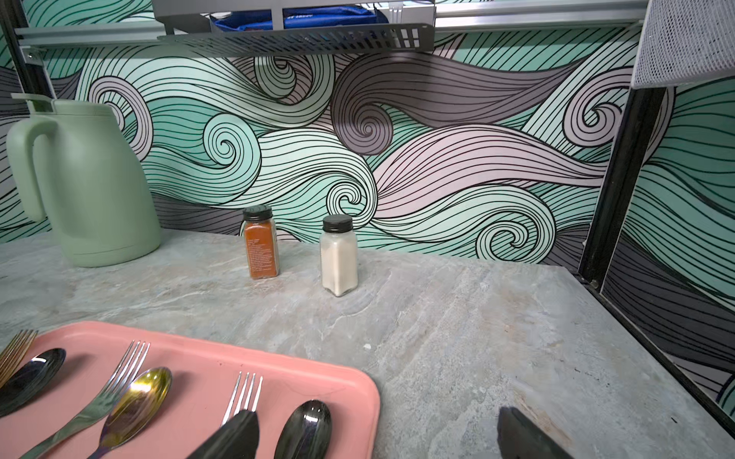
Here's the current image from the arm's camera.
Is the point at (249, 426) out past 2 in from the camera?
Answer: yep
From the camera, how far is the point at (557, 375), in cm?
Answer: 26.1
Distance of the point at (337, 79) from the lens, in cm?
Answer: 49.8
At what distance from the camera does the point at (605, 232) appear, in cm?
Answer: 46.2
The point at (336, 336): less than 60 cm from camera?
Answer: yep
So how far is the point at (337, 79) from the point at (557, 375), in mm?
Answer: 537
